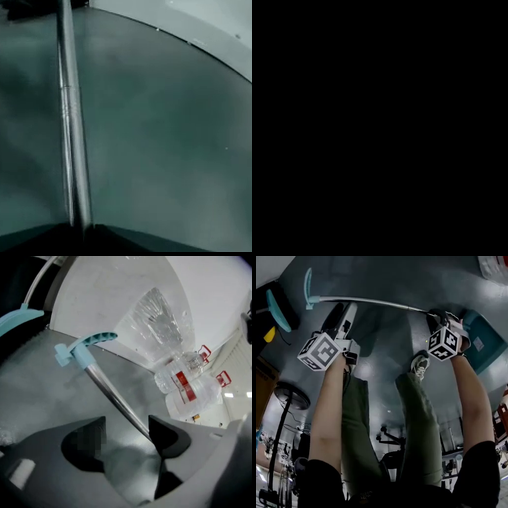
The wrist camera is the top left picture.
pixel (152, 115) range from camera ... 261 mm.
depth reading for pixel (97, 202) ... 165 mm.
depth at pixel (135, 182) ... 190 mm.
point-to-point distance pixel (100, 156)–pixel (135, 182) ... 57 mm.
